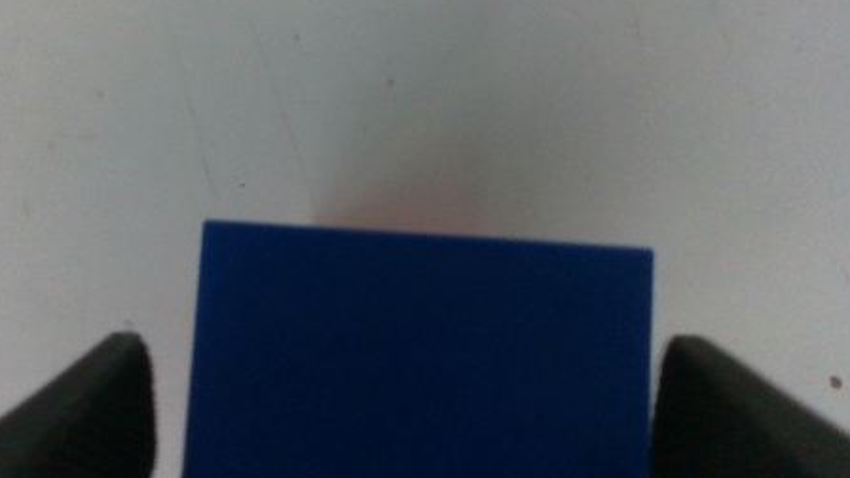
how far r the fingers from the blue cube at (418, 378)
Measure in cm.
1.2 centimeters
